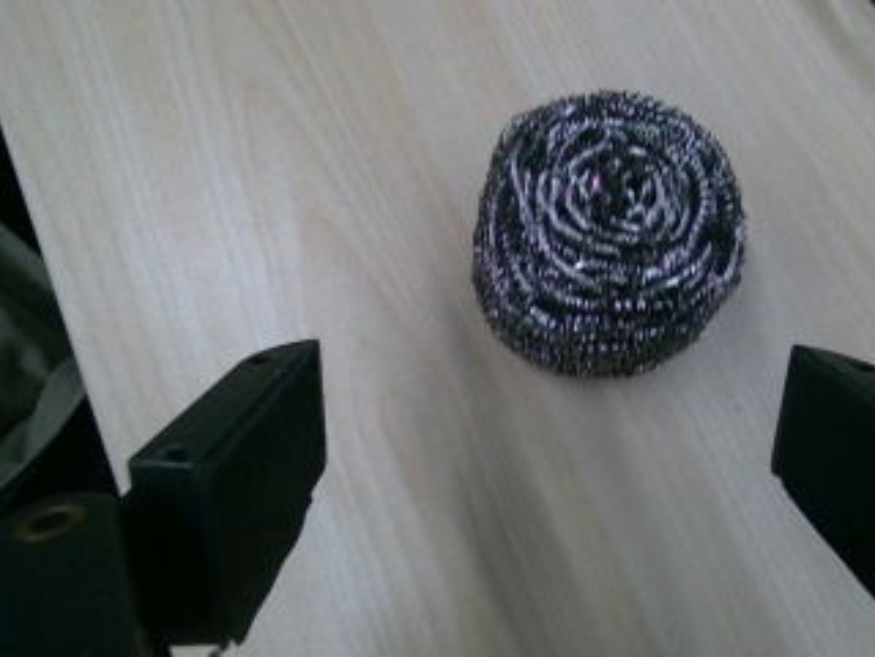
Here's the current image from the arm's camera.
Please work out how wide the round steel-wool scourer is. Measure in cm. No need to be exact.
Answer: 5 cm
